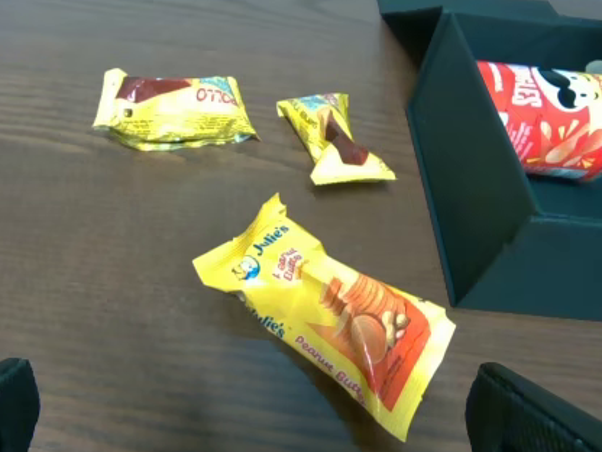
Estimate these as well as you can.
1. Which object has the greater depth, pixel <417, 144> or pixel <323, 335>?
pixel <417, 144>
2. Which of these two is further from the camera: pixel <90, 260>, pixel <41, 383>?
pixel <90, 260>
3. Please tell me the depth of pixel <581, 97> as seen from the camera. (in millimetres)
about 291 mm
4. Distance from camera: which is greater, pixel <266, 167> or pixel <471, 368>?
pixel <266, 167>
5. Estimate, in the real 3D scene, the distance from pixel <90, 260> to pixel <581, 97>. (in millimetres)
about 296 mm
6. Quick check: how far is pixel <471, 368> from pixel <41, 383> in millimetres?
about 205 mm
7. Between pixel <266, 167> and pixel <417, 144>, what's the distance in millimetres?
about 114 mm
